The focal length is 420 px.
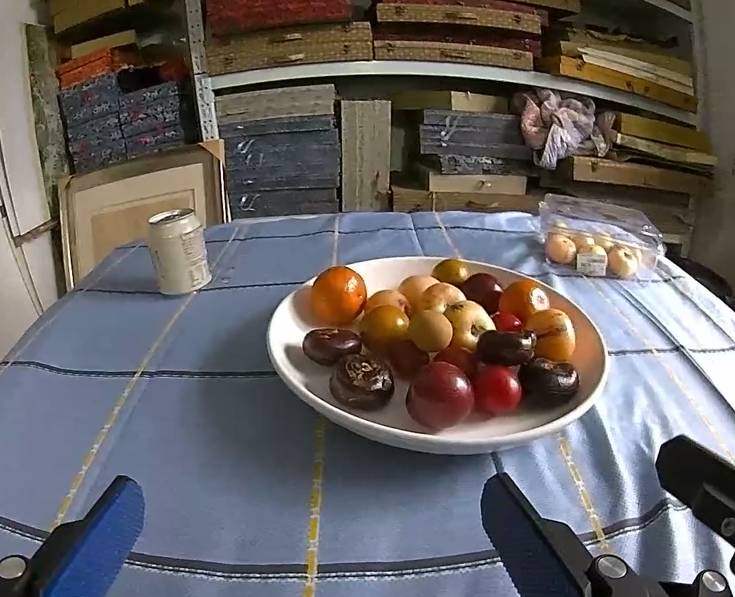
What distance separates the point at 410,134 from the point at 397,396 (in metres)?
1.311

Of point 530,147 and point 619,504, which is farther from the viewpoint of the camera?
point 530,147

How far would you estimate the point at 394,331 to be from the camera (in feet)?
0.990

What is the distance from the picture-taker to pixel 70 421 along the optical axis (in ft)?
0.822

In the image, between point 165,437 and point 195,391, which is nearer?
point 165,437

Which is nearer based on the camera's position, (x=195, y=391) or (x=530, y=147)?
(x=195, y=391)

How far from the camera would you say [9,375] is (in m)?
0.285

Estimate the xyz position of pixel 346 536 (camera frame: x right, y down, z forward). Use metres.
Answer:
(-0.008, 0.119, 0.188)

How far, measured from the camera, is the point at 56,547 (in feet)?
0.192

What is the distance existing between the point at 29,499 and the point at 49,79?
1.659m

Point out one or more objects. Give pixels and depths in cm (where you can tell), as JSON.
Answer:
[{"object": "white bowl", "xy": [292, 366]}, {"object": "drink can", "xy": [178, 251], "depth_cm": 41.7}]

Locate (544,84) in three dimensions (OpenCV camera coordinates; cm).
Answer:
(61.3, -73.7, 121.5)

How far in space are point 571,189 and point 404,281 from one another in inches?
47.64

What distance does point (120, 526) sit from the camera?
0.081 m

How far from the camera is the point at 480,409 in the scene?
253 millimetres

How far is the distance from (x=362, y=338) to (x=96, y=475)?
8.25 inches

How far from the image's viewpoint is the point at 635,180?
4.020 feet

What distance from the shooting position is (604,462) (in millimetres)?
224
